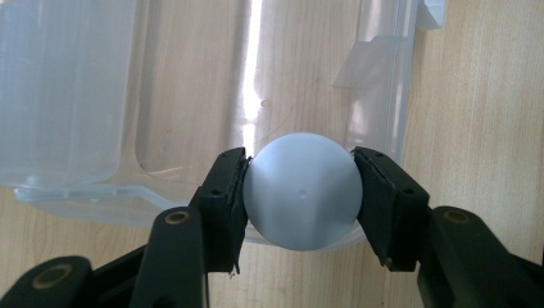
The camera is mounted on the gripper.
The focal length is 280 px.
Q1. What width must the gripper clear to close on the pale grey ball seen at <301, 198>? I need it in cm.
A1. About 3.8 centimeters

Q2. Can you tell how far the bin seen at <194, 84> is from the camera? I need it in cm.
A2. About 23.4 centimeters

Q3. Report the depth value at the pale grey ball seen at <301, 198>. I need it in cm.
A3. About 8.5 centimeters

